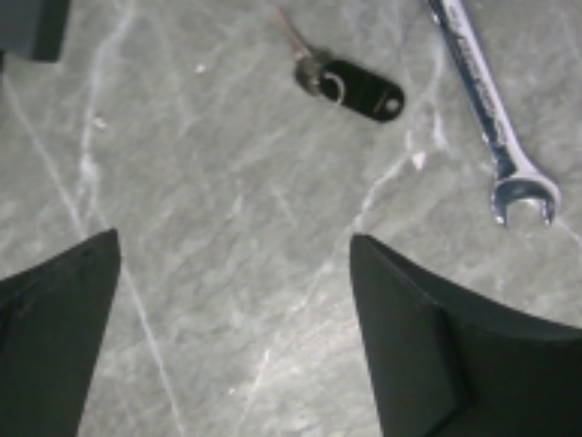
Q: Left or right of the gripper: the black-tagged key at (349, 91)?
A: right
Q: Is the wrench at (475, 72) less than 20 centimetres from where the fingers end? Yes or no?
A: Yes.
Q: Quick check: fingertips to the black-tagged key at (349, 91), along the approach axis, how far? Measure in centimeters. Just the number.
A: 11.4
